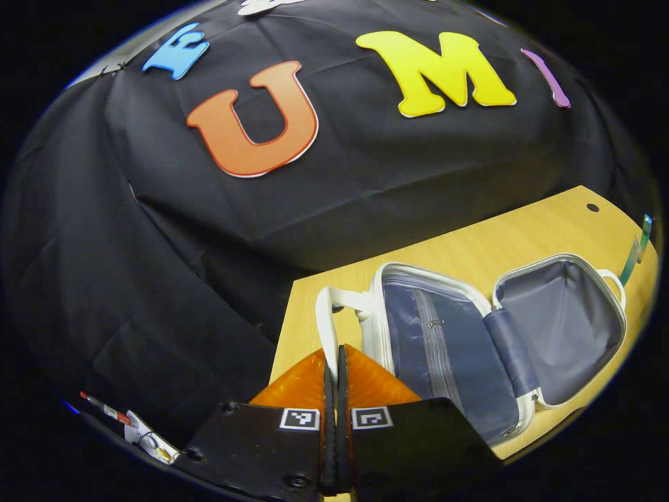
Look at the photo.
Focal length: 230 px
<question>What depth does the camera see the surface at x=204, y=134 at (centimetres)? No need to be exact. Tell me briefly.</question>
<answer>The camera is separated from the surface at x=204, y=134 by 39 cm.</answer>
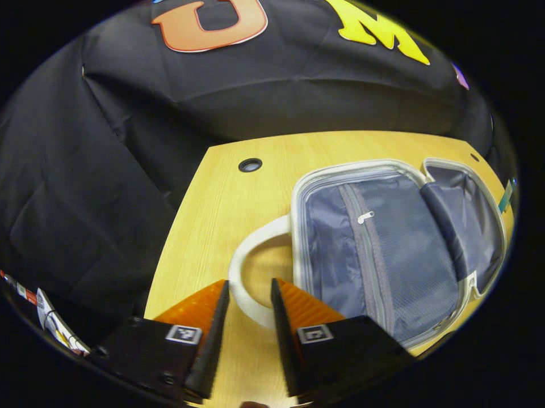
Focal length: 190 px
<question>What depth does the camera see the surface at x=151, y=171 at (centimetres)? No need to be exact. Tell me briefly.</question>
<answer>The camera is separated from the surface at x=151, y=171 by 46 cm.</answer>
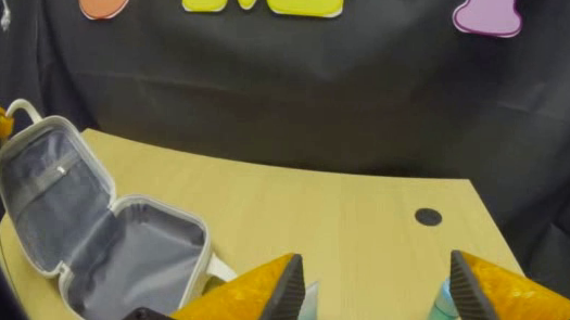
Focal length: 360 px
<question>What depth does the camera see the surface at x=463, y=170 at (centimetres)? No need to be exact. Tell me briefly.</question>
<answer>The camera is separated from the surface at x=463, y=170 by 77 cm.</answer>
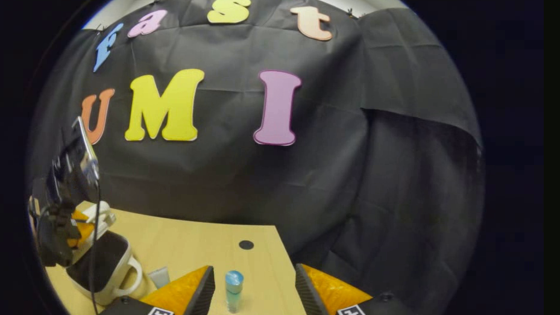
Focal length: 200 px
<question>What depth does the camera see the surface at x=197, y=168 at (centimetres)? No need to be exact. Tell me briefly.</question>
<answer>The camera is separated from the surface at x=197, y=168 by 70 cm.</answer>
